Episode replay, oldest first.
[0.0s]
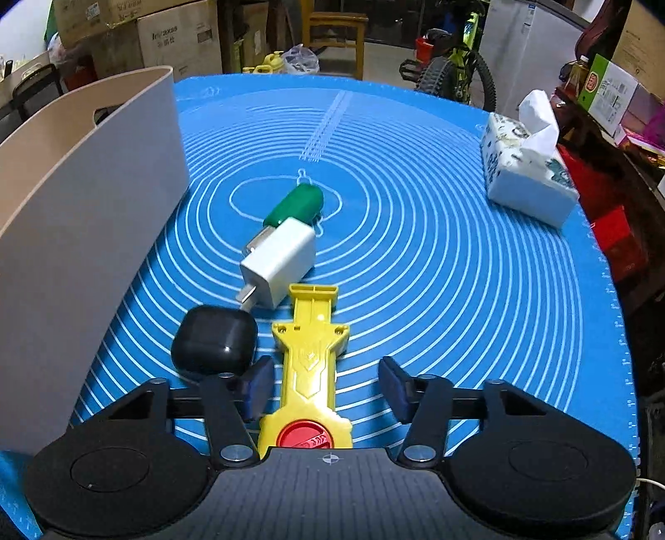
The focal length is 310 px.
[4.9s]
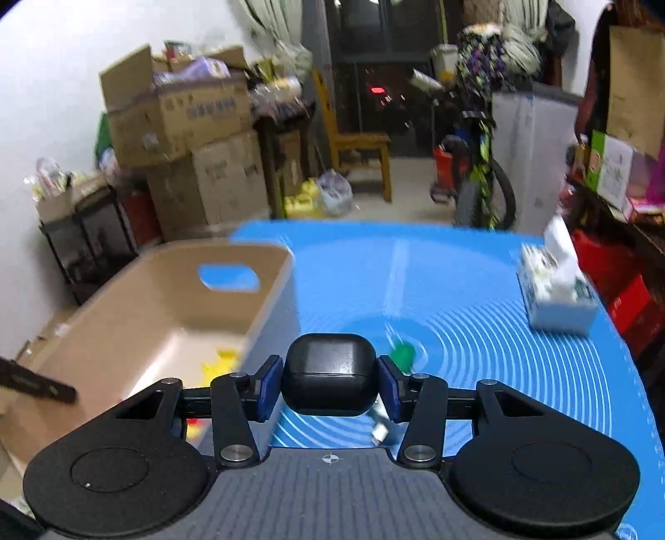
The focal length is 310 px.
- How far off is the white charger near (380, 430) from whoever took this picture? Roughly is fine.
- about 9 inches
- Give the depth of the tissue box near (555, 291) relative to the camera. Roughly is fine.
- about 12 inches
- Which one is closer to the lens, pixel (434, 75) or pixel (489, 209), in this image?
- pixel (489, 209)
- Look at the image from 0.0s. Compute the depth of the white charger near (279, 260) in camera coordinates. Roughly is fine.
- about 7 inches
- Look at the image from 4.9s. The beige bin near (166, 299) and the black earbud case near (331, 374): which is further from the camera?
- the beige bin
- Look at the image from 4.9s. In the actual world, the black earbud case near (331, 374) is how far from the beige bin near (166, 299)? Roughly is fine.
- about 13 inches
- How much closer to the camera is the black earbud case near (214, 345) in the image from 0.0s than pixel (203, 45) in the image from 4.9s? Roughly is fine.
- 40 inches
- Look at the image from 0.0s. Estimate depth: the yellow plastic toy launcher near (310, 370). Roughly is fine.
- about 6 inches
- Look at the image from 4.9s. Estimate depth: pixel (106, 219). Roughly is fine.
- about 35 inches
